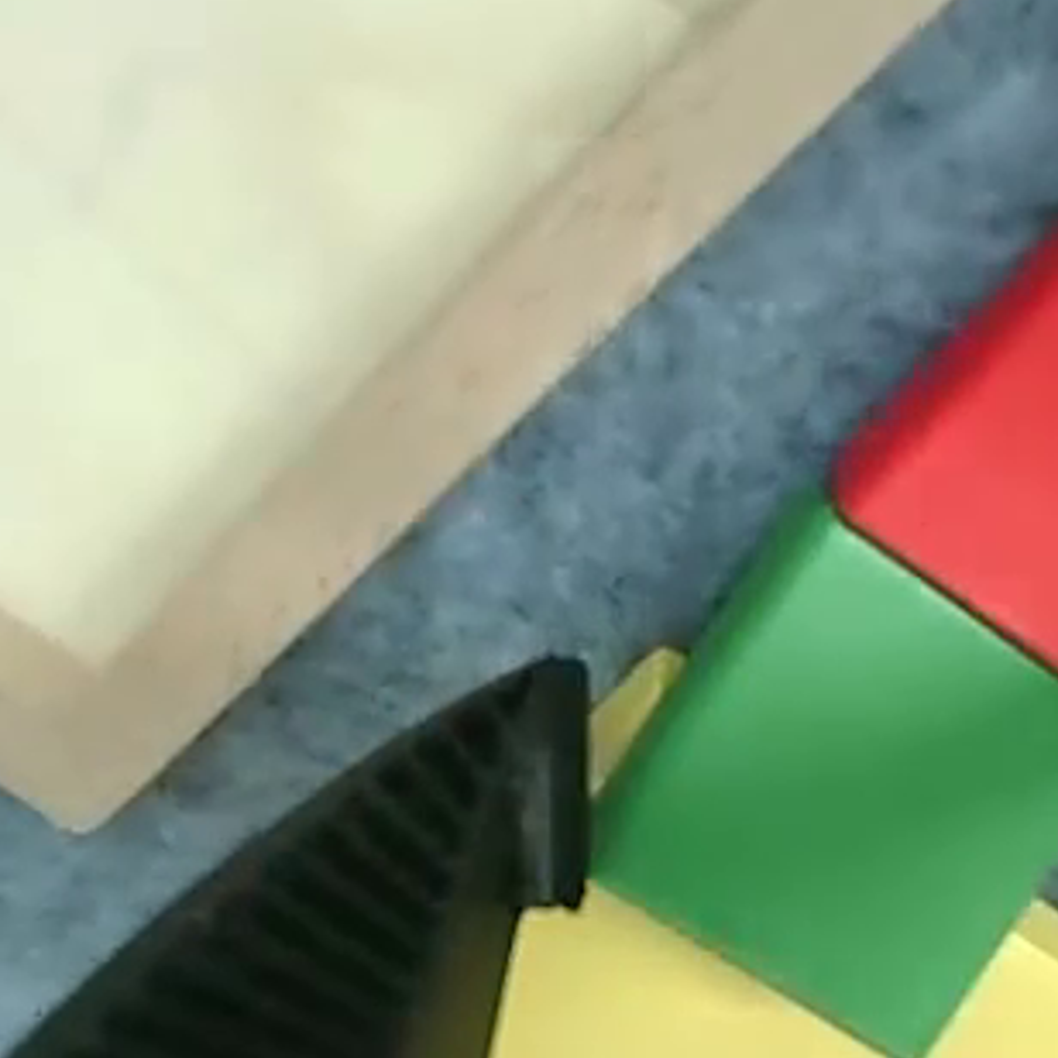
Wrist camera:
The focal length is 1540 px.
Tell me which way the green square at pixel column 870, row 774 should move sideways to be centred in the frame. left
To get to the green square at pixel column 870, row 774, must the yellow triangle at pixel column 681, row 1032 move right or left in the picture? right
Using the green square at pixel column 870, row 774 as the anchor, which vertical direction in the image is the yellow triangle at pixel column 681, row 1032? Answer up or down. down
